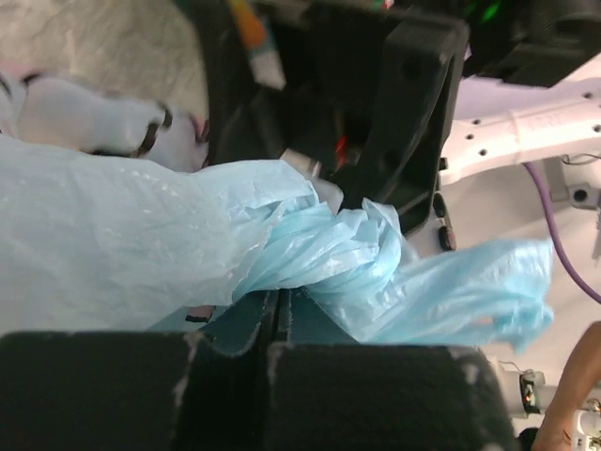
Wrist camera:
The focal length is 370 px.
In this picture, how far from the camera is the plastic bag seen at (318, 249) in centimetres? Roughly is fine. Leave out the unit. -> 11
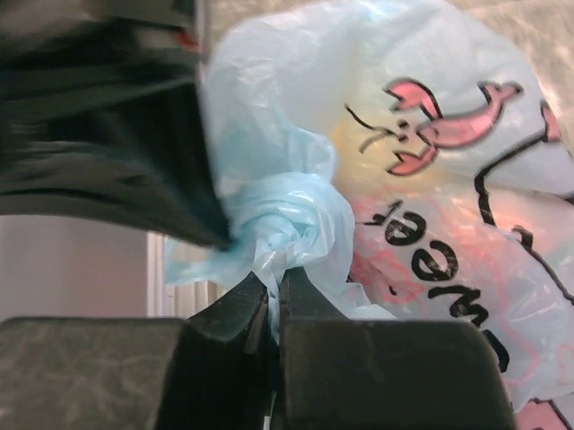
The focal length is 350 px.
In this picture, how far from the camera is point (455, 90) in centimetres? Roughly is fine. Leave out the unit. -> 19
